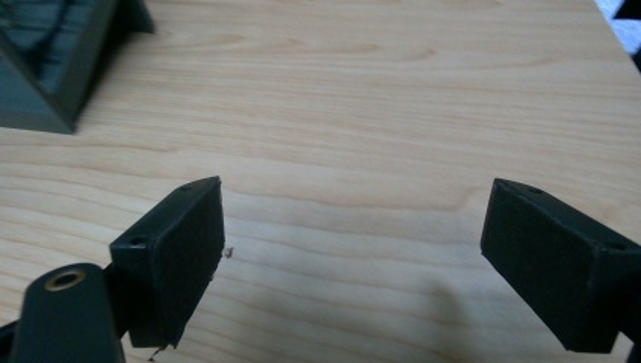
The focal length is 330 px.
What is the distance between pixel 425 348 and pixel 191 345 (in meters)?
0.07

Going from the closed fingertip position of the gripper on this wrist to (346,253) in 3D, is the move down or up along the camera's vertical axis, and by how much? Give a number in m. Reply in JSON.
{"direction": "down", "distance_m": 0.020}

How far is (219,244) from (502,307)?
94mm

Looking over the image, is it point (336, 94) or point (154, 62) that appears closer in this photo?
point (336, 94)

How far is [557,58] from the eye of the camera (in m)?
0.18

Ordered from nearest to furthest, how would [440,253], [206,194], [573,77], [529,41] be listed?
[206,194]
[440,253]
[573,77]
[529,41]

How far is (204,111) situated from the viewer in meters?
0.17

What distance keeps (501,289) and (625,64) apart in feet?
0.53

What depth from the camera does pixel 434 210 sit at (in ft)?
0.43

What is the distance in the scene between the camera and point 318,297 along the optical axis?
0.370ft

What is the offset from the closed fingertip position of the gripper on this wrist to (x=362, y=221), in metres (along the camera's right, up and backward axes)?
(0.008, -0.009, -0.017)

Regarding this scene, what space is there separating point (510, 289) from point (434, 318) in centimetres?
2.9

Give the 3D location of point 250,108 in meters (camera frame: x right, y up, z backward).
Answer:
(-0.036, 0.038, -0.169)

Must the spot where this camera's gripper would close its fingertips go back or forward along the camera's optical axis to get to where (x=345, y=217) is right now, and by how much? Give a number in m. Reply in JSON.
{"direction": "forward", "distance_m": 0.018}

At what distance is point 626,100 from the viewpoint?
16.3 centimetres

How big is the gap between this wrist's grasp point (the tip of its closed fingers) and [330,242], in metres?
0.02

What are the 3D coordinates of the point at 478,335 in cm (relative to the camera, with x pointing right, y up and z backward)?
(5.1, -4.9, -10.4)

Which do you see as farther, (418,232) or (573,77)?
(573,77)

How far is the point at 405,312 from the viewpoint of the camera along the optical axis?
109 mm

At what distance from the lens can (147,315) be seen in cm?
6.4

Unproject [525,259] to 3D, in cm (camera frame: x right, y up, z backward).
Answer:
(4.9, -1.9, -7.8)

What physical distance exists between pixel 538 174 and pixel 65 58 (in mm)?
228

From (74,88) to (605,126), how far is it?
0.851 feet

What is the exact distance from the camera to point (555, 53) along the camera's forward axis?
0.19 metres

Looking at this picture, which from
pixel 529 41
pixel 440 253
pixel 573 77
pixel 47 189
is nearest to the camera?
pixel 440 253

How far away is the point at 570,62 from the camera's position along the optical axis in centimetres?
18.2

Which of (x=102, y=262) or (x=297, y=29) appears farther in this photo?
(x=297, y=29)
